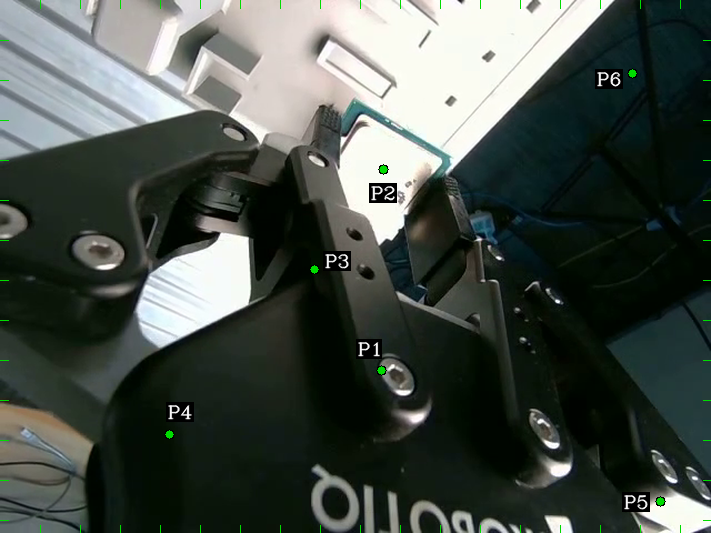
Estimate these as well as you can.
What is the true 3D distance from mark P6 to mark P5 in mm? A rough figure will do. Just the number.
1301
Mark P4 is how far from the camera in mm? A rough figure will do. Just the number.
54
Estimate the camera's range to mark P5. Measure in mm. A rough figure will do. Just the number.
87
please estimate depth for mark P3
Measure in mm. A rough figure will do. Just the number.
88
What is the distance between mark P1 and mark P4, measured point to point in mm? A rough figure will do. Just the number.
31
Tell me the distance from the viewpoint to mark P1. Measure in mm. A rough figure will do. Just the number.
68
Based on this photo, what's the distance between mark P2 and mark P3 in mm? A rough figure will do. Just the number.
72
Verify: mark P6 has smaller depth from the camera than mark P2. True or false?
false
